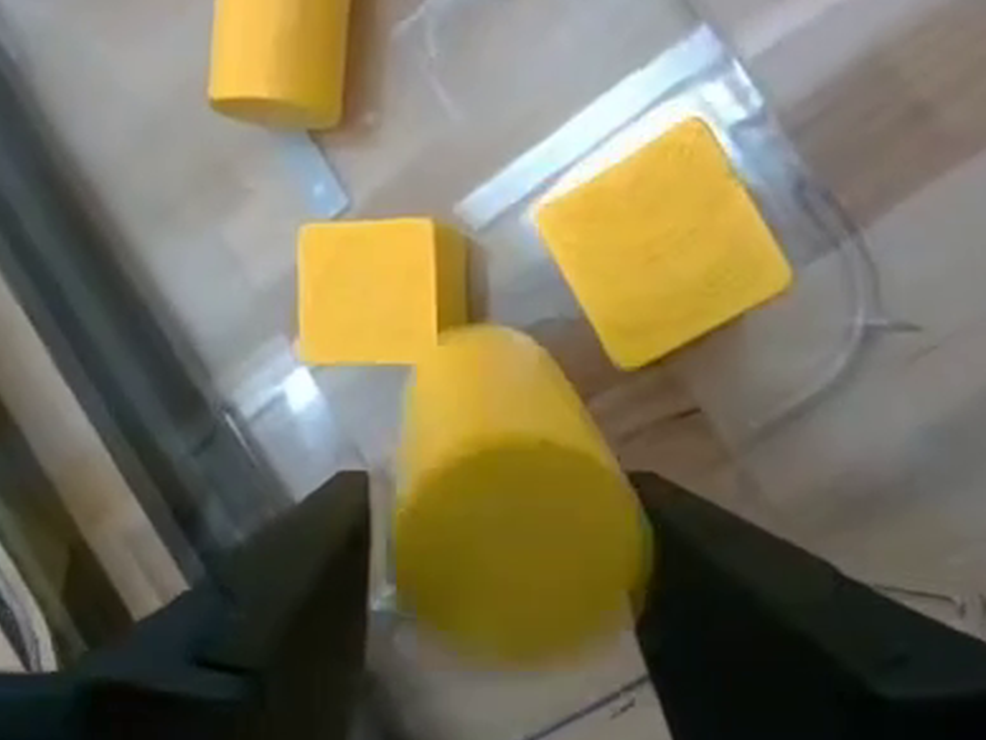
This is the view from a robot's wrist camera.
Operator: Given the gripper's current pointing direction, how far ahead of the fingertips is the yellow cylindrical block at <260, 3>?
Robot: ~9.9 cm
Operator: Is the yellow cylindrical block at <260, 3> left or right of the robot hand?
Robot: left
